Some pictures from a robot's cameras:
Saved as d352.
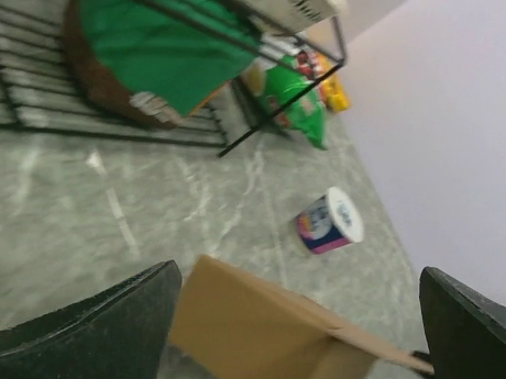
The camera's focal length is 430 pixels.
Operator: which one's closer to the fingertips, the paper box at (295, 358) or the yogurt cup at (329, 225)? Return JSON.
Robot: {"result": "paper box"}
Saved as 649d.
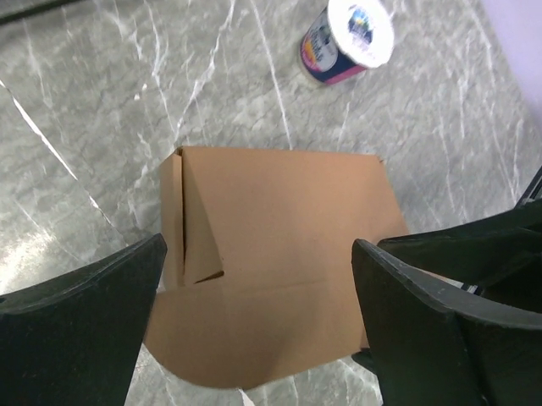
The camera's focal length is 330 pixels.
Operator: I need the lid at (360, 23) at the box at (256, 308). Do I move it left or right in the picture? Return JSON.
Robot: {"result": "left"}
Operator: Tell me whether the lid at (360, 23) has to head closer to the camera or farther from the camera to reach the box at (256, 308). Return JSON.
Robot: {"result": "closer"}
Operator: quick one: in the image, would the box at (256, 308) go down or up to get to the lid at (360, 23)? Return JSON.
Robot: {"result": "up"}
